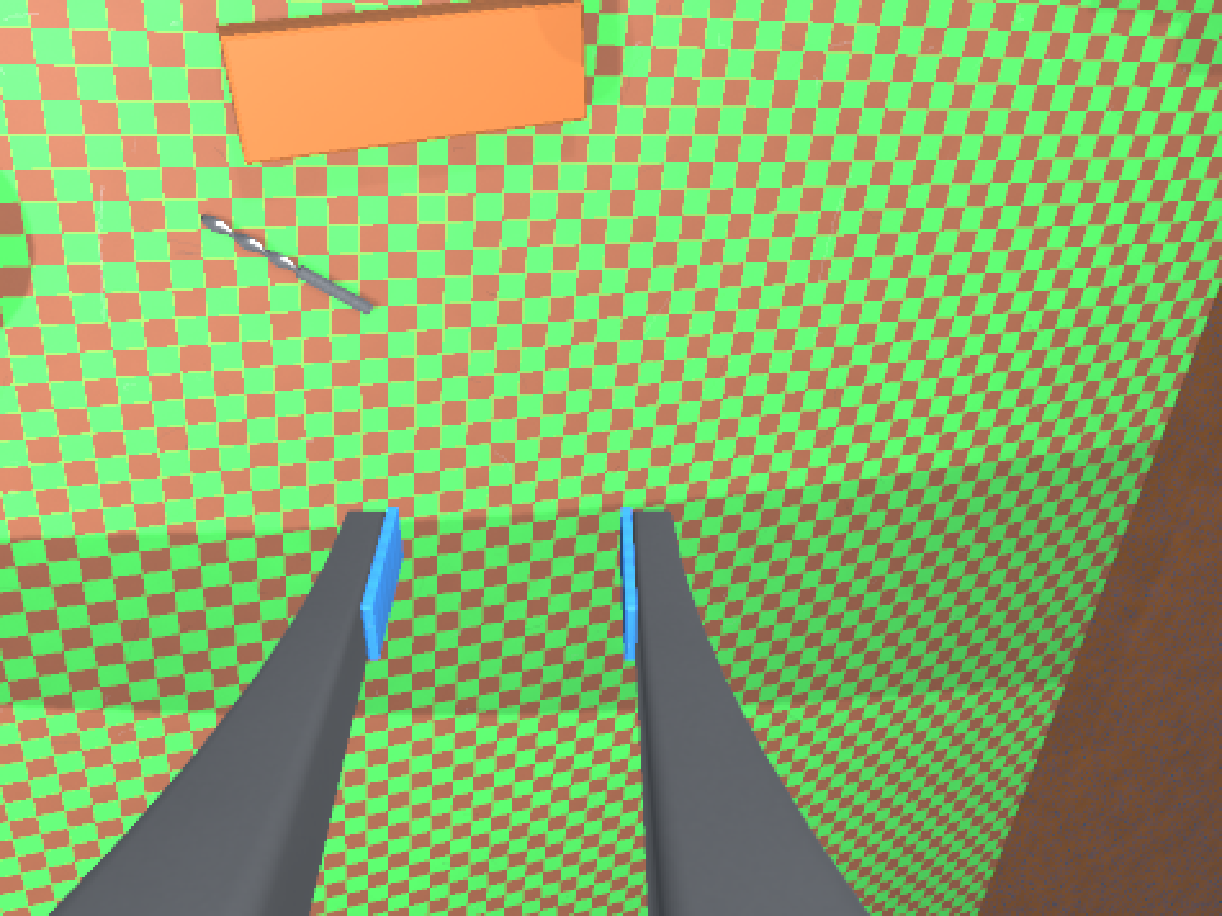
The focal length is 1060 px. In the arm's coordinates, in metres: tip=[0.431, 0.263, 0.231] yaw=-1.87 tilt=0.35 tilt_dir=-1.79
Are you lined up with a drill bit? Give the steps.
Drill bit: pixel (289, 266)
Where the gripper would land: (279, 83)
Gap right in the picture ~ -0.004 m
Gap up in the picture ~ -0.075 m
Picture right, in the arm's axes = (cos(yaw), sin(yaw)) = (cos(-1.87), sin(-1.87)) = (-0.295, -0.956)
Picture up, in the arm's axes = (-sin(yaw), cos(yaw)) = (0.956, -0.295)
Move = gap right * picture right + gap up * picture up = -0.004 * (-0.295, -0.956) + (-0.075) * (0.956, -0.295) = (-0.071, 0.026) m
Goal = tip + move = (0.431, 0.263) + (-0.071, 0.026) = (0.360, 0.289) m
Length of the move = sqrt((-0.071)**2 + 0.026**2) = 0.076 m
Lined up (within 0.02 m)? 0.076 >= 0.02, so no
